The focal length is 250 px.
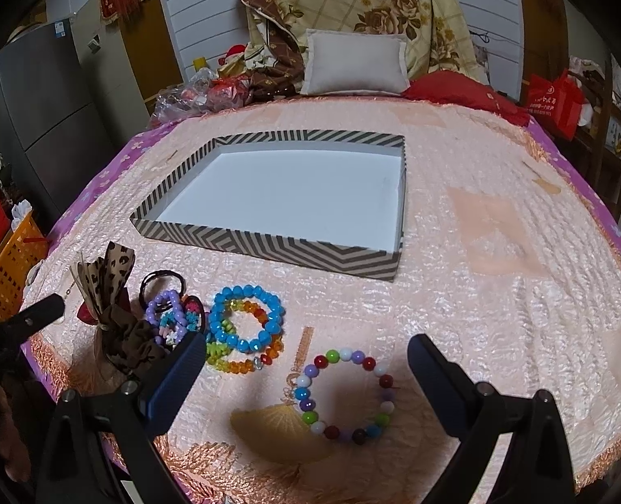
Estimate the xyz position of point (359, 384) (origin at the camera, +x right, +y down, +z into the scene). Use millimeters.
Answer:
(34, 90, 150)

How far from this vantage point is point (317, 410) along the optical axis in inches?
5.57

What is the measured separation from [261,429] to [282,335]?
0.244 ft

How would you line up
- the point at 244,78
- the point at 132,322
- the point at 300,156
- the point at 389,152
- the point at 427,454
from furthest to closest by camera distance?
the point at 244,78 → the point at 300,156 → the point at 389,152 → the point at 132,322 → the point at 427,454

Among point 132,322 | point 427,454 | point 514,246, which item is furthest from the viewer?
point 514,246

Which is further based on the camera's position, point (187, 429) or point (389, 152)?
point (389, 152)

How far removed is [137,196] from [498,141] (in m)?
0.748

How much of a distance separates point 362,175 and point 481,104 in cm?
52.3

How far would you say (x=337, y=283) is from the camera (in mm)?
208

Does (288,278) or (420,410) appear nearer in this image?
(420,410)

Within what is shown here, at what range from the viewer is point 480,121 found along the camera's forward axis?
1.410 feet

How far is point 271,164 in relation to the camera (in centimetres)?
35.8

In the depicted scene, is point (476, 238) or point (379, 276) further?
point (476, 238)

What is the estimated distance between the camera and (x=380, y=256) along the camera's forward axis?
0.180 meters

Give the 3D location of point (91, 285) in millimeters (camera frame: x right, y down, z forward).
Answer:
(-186, 25, 149)

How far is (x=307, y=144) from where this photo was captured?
0.367 m

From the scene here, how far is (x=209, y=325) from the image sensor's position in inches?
7.19

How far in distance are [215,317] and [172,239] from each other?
0.143 m

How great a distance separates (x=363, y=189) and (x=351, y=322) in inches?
6.70

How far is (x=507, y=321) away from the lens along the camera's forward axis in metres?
0.155

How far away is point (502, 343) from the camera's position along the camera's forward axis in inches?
5.69

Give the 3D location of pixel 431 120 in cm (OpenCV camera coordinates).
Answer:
(26.0, -28.8, 43.8)

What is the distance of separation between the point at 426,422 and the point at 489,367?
65mm
